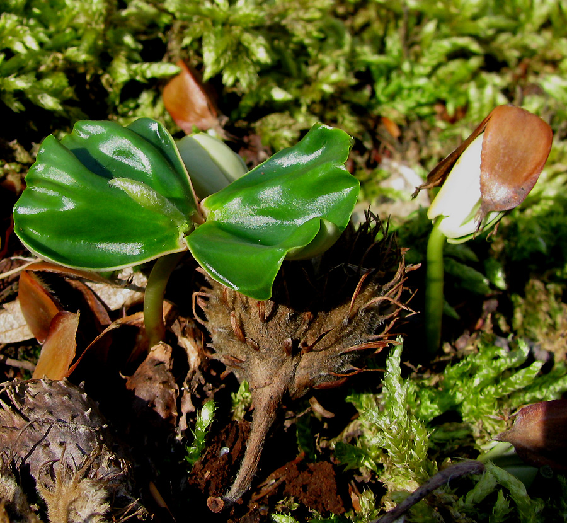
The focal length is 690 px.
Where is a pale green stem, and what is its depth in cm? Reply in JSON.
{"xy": [434, 289], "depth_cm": 10.8}
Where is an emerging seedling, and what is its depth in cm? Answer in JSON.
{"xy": [165, 212], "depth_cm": 8.8}
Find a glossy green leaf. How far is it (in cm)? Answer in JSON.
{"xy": [106, 196], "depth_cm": 9.0}
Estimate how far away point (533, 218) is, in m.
0.142
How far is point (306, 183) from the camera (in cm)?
9.0
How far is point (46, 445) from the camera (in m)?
0.088
